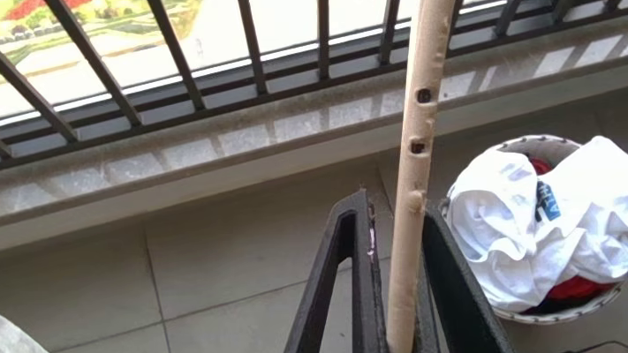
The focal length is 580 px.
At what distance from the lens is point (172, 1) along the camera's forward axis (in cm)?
90.2

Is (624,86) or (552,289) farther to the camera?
(624,86)

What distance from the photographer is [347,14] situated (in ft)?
3.503

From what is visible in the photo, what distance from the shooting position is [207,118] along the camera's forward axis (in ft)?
3.883

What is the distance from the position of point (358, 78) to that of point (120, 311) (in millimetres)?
744

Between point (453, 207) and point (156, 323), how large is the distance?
28.54 inches

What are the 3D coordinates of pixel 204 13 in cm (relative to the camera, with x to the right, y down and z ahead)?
(-17.3, -25.7, 95.2)

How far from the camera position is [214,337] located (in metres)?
1.293

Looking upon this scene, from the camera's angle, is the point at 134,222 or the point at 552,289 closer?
the point at 552,289

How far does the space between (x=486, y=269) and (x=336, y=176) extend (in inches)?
20.02

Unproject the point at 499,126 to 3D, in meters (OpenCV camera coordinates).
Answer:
(0.457, -0.121, 1.418)

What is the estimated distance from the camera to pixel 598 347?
3.380 ft

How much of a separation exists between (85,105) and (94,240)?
0.384m

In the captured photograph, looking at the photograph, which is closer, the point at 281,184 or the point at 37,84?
the point at 37,84

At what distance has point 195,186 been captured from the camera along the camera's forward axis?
1288 mm

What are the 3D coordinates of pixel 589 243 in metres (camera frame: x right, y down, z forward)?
(0.472, 0.114, 0.962)

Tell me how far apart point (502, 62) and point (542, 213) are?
382mm

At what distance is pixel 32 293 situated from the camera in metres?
1.318

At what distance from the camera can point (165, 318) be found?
1307 millimetres

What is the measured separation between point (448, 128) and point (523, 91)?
0.630 ft

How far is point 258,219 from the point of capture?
54.27 inches
